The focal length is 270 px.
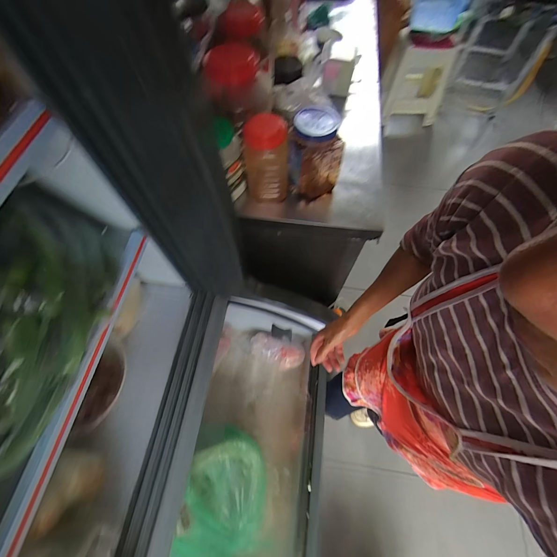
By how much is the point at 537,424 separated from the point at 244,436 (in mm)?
665

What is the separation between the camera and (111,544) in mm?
403

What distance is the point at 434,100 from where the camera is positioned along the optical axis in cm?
185.0

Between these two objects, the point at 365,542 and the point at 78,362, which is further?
the point at 365,542

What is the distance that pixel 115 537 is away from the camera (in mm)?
411

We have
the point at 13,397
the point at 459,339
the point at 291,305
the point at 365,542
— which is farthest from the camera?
the point at 365,542

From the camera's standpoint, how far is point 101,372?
0.550 metres

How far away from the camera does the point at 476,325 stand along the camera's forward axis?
23.8 cm

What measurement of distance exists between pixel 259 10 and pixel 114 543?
1015 mm

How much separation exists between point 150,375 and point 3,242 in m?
0.480

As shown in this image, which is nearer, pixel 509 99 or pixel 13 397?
pixel 13 397

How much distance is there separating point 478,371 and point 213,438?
629mm

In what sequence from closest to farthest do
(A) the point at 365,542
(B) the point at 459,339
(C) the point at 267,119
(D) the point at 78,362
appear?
(B) the point at 459,339 < (D) the point at 78,362 < (C) the point at 267,119 < (A) the point at 365,542

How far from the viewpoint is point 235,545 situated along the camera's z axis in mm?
655

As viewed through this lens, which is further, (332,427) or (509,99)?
(509,99)

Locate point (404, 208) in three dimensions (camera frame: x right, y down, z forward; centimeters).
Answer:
(69.9, -38.6, 152.4)

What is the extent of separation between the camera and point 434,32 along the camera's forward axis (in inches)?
52.69

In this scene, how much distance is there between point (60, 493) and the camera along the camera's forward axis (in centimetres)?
40.0

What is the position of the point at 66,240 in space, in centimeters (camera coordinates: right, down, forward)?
(-29.1, -5.2, 37.6)

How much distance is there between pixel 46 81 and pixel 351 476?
1.402 m

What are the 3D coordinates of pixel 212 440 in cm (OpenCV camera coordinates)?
(-16.0, 39.4, 66.6)

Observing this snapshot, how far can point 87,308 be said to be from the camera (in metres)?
0.349

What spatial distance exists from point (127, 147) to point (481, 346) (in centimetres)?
39.2
